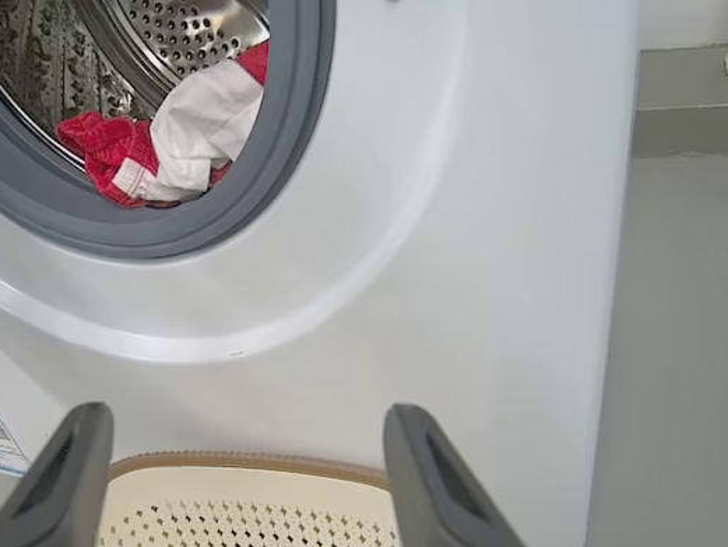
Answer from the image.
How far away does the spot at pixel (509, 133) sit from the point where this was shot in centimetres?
33.2 cm.

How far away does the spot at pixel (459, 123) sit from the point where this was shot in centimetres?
33.7 cm.

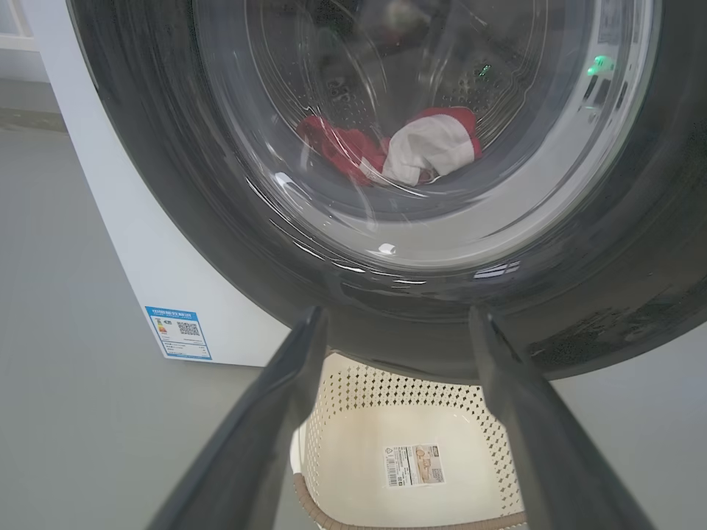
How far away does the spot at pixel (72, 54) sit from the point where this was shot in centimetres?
29.5 cm.

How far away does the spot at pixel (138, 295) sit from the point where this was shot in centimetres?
45.2 cm.

